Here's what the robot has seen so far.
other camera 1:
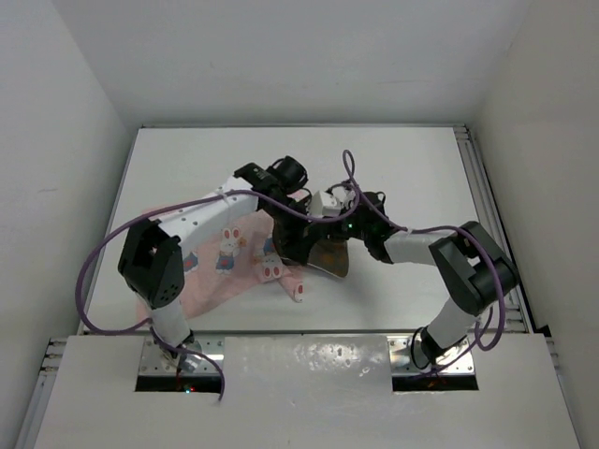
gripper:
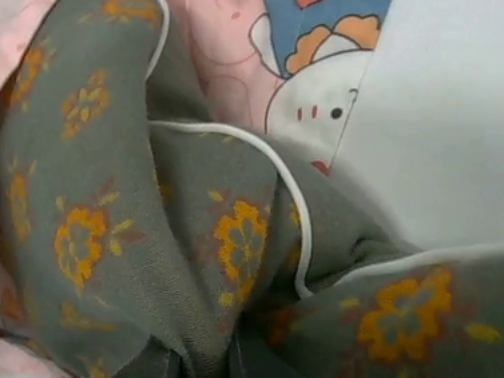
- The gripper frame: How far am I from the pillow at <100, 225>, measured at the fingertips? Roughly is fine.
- 40 millimeters
